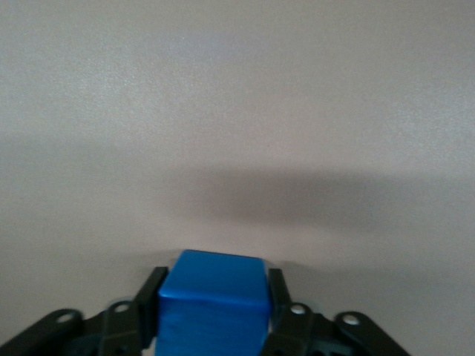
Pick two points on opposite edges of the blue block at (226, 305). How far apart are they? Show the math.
Real size ≈ 4.9 cm
Edge pixels: (160, 302), (270, 307)
Size in pixels = √((270 − 160)² + (307 − 302)²) = 110 px
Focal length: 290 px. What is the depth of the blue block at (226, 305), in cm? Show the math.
Depth = focal length × real size / size in pixels = 290 × 4.9 / 110 = 12.9 cm
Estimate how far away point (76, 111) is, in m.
0.16
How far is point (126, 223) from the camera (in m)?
0.17
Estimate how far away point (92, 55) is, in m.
0.16
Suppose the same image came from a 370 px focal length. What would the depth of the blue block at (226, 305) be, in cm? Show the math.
Depth = focal length × real size / size in pixels = 370 × 4.9 / 110 = 16.5 cm
